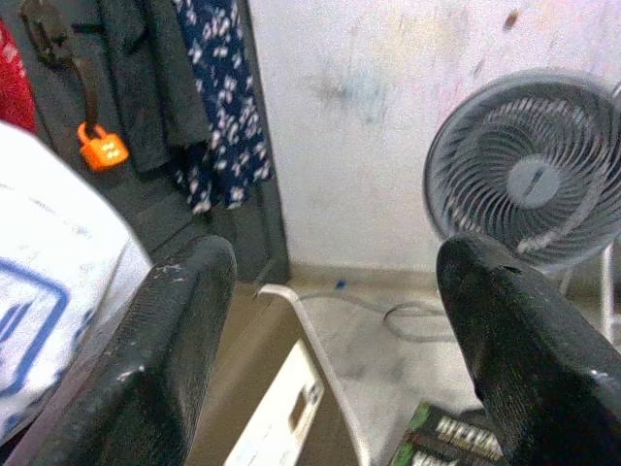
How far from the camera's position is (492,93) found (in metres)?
0.500

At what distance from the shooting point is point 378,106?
3.955 ft

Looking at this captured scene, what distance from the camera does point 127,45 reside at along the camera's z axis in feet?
2.242

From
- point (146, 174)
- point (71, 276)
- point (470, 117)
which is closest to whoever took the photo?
point (71, 276)

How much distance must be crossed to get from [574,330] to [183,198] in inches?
36.25

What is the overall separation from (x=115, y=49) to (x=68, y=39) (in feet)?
0.299

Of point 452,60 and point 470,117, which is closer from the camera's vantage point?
point 470,117

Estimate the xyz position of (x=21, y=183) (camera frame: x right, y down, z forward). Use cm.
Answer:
(-18.5, -3.2, 24.9)

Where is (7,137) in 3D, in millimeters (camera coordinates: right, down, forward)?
(-220, -69, 282)

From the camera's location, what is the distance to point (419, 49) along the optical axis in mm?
1115

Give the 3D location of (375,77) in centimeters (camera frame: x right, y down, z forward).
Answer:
(18.8, -46.5, 117.5)

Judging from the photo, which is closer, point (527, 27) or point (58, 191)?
point (58, 191)

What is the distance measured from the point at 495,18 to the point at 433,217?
803 millimetres

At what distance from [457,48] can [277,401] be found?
1.125m

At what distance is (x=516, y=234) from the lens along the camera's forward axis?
0.532 metres

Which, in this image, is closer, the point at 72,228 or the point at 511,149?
the point at 72,228

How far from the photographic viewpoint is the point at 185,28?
748 mm

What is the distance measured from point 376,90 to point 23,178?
1084mm

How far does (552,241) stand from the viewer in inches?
20.56

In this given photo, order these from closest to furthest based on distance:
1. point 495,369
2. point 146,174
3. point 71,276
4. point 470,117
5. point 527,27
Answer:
1. point 495,369
2. point 71,276
3. point 470,117
4. point 146,174
5. point 527,27

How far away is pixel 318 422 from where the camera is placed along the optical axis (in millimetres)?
291

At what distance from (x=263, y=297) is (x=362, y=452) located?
181 mm

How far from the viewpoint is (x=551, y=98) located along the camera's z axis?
0.490m
